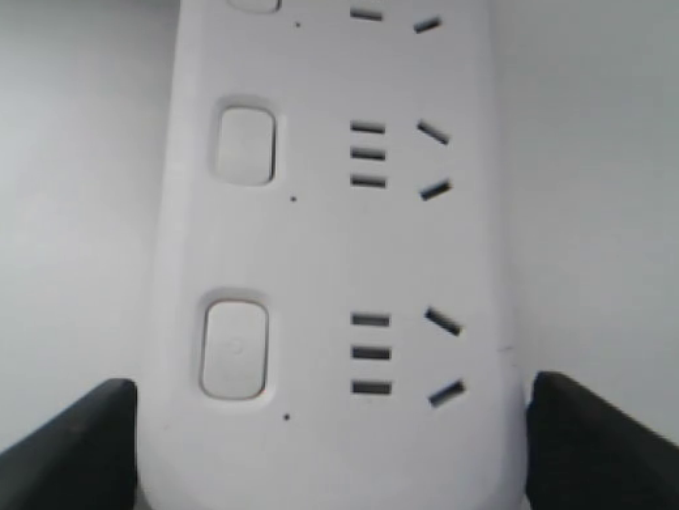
The physical width of the end switch at x=234, y=348 comes out to 1.2 cm.
The camera sees the power strip at x=329, y=437 at a depth of 11.3 cm.
Taking its longest dimension, the end switch at x=234, y=348 measures about 1.8 cm.
A straight line from the end switch at x=234, y=348 to the power strip at x=329, y=437 would be 2.3 cm long.
